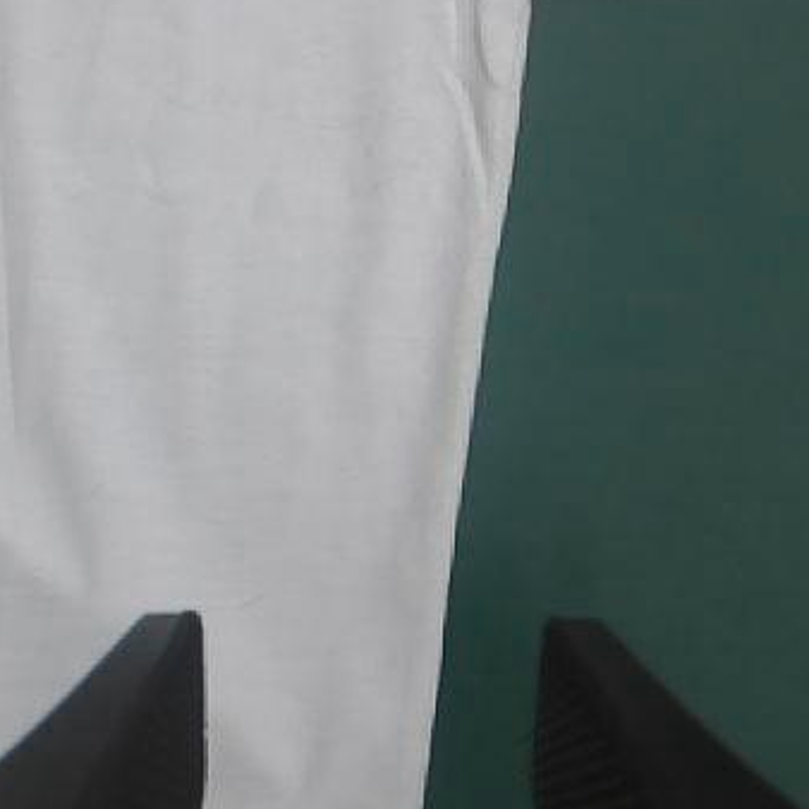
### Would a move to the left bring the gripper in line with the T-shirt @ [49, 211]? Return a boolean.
true

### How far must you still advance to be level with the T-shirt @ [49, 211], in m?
0.257

